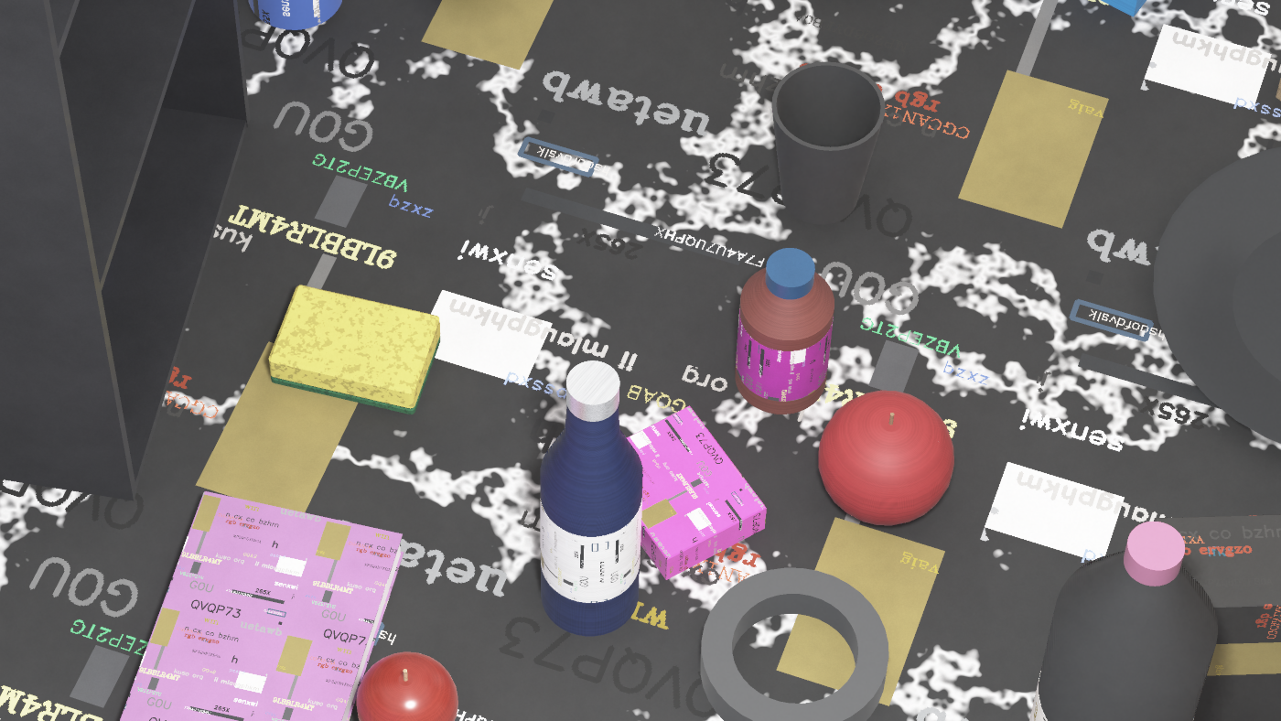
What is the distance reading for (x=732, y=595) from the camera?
7.152 feet

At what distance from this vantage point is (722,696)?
2140mm

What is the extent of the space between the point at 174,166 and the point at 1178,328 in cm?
66.6

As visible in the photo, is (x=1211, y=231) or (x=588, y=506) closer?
(x=588, y=506)

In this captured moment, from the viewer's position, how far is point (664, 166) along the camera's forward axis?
7.856 ft

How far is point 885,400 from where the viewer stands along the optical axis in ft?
7.226

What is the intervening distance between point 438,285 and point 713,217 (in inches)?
7.41

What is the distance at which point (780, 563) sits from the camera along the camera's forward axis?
2.222m

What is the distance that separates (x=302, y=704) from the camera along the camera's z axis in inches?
83.99

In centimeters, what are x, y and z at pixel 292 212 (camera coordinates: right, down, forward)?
(-22.9, -9.7, 236.7)

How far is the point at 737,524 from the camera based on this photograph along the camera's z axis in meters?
2.210

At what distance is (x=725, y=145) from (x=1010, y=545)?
1.169 feet

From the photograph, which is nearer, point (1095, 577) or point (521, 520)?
point (1095, 577)

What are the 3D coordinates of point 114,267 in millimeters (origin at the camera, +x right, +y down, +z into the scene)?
(-341, -60, 2330)

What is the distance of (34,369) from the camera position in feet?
6.998

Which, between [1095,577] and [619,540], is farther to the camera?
[619,540]

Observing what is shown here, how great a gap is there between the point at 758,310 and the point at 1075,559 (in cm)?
25.0
